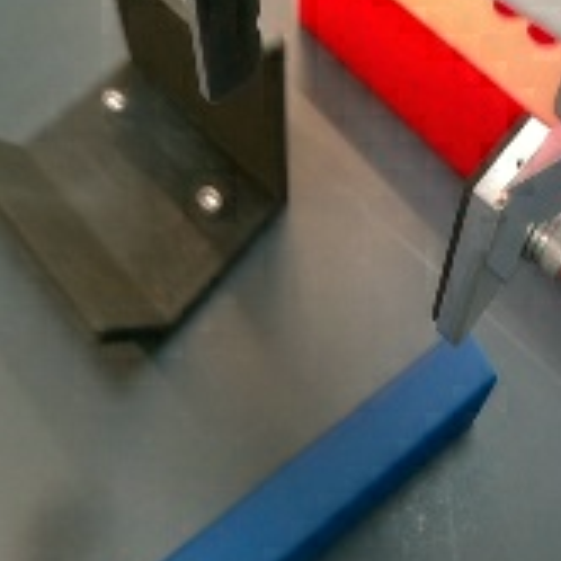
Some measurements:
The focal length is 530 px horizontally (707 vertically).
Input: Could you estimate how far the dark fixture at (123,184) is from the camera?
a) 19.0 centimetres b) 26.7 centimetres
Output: b)
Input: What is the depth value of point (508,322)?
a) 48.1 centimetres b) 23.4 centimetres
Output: b)
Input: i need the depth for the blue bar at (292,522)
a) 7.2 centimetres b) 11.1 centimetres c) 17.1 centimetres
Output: c)
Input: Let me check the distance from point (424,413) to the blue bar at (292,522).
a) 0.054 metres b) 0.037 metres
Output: a)
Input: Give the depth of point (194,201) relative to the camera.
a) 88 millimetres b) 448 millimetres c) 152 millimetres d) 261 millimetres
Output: d)
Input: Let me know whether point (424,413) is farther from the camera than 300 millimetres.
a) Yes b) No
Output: b)
